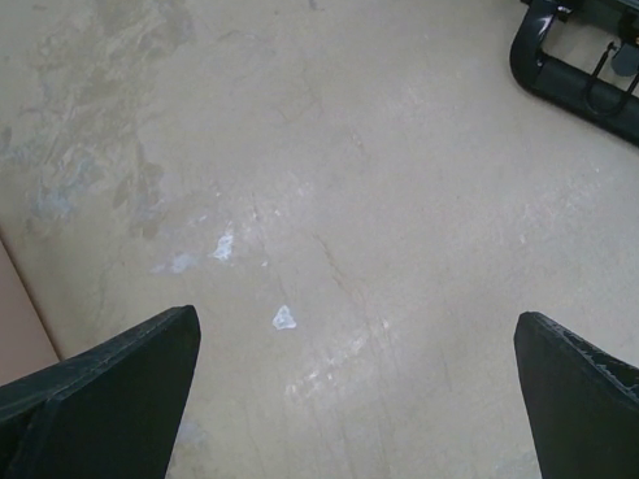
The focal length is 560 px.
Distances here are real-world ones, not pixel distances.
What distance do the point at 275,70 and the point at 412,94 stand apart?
0.106 metres

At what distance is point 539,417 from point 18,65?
0.513m

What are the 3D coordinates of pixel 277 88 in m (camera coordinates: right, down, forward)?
(-0.031, -0.113, 0.424)

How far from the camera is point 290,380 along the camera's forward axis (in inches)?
15.78

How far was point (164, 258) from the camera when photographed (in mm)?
438

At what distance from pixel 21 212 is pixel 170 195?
13.2 centimetres

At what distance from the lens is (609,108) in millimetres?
332

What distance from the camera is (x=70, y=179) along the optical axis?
46.8 cm

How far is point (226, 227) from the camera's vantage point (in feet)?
1.396

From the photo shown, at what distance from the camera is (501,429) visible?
357 millimetres

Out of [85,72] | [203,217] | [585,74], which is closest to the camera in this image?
[585,74]

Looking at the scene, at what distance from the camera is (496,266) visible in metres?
0.366

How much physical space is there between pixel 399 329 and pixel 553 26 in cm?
23.5

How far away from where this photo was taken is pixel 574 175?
35.6cm

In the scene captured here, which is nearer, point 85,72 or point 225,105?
point 225,105

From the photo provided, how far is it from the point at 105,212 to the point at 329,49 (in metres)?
0.214

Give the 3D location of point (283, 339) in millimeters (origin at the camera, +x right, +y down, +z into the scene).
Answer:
(-24, 71, 405)

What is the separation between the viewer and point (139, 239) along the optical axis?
1.460 feet

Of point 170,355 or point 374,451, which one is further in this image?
point 374,451

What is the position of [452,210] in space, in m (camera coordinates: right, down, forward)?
(0.092, -0.020, 0.378)

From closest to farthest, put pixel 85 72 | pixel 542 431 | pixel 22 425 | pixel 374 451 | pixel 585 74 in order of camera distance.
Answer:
pixel 22 425
pixel 542 431
pixel 585 74
pixel 374 451
pixel 85 72

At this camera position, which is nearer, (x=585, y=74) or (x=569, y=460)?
(x=569, y=460)

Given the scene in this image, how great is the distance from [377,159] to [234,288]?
0.140 metres
